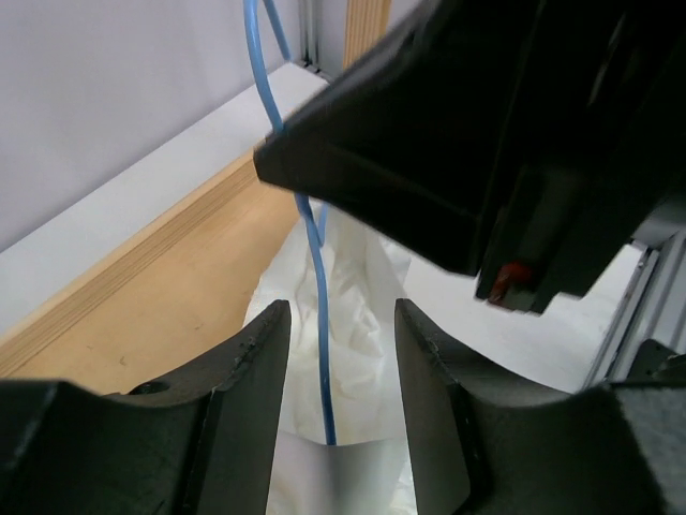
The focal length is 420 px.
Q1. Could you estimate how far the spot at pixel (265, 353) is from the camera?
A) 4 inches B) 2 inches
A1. A)

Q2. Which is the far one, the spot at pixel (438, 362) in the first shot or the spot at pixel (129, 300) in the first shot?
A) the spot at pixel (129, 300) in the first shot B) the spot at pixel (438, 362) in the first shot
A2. A)

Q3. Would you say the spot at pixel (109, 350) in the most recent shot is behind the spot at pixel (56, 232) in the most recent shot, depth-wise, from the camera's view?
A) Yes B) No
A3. B)

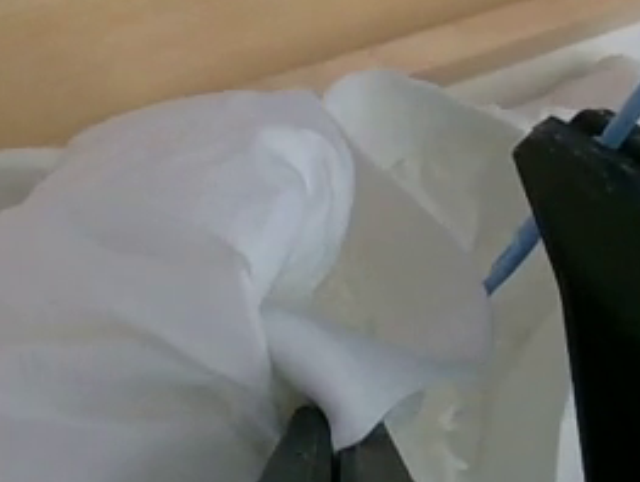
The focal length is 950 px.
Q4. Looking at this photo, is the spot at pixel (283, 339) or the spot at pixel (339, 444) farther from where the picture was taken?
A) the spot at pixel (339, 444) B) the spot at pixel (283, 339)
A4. B)

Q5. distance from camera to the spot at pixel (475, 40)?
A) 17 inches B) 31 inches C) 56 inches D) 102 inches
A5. A)

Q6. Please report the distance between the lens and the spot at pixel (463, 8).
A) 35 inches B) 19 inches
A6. B)

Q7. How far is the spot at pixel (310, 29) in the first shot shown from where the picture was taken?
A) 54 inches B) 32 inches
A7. B)

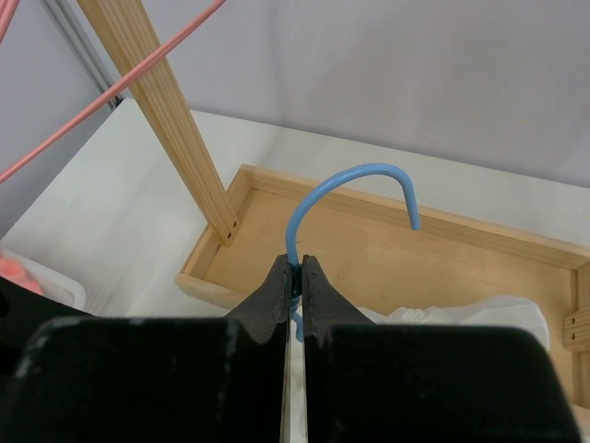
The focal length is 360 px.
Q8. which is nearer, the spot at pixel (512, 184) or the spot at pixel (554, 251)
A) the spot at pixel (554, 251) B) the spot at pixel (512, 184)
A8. A)

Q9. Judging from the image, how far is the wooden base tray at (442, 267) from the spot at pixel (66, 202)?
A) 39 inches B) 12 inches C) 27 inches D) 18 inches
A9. C)

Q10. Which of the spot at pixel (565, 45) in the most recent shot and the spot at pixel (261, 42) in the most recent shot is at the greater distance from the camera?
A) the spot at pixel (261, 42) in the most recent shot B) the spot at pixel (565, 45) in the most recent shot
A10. A)

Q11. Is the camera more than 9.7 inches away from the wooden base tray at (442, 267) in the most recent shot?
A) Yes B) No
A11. A)

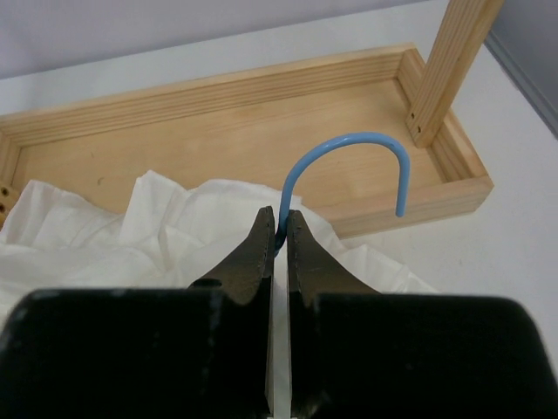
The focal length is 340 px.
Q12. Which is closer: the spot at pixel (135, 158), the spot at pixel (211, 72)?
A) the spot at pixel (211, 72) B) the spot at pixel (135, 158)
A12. B)

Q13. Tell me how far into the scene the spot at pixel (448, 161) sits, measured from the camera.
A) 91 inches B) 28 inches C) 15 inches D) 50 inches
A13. C)

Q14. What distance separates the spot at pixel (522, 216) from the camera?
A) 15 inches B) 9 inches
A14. A)

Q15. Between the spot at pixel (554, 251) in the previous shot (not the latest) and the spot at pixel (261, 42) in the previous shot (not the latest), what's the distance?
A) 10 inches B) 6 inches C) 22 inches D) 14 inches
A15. C)

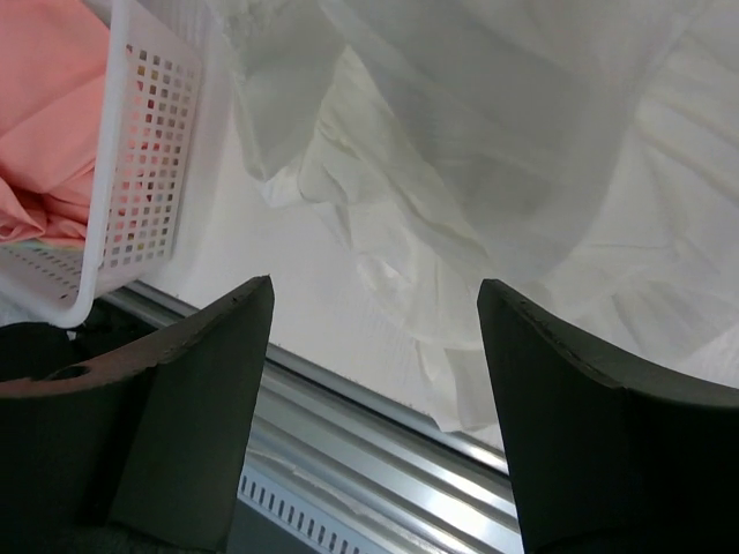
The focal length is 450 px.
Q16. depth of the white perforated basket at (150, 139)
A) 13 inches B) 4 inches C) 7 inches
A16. A)

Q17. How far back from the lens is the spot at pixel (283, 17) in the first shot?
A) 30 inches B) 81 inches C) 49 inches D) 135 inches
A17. A)

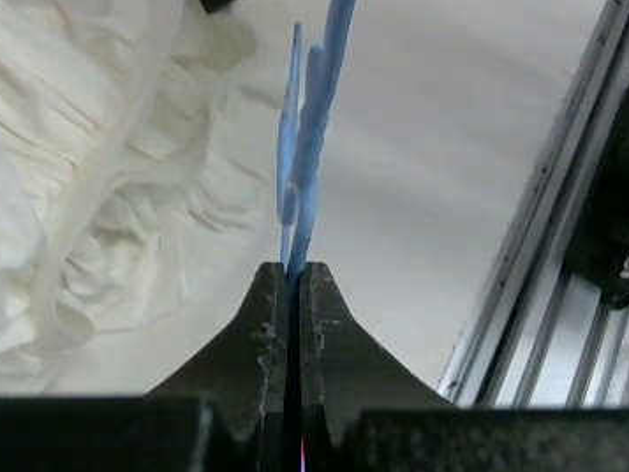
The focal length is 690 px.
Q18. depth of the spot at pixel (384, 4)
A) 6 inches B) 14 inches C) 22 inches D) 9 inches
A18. C)

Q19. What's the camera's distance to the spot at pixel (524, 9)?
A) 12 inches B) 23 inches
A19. B)

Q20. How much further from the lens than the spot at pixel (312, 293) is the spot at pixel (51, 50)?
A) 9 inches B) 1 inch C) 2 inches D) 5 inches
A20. A)

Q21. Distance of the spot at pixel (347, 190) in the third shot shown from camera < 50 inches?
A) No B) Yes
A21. B)

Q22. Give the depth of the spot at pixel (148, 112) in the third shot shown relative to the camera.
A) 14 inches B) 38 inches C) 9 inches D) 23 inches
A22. A)

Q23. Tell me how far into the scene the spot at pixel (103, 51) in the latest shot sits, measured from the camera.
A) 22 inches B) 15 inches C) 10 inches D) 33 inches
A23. B)

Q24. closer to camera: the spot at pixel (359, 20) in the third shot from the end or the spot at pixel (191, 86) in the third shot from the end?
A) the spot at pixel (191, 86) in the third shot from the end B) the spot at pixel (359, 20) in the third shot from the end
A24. A)

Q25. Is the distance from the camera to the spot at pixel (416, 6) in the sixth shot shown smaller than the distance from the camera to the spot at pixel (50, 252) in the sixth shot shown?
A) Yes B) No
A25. B)

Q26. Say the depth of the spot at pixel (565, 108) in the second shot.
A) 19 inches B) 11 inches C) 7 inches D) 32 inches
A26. A)

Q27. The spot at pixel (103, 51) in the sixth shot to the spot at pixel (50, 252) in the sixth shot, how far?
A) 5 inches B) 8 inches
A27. A)

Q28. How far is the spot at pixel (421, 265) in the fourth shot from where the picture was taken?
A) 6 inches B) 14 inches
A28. B)

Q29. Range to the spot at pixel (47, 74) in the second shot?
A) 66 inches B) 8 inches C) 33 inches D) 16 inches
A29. D)

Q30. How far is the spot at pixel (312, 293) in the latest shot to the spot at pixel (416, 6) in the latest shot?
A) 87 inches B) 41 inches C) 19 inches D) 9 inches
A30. C)

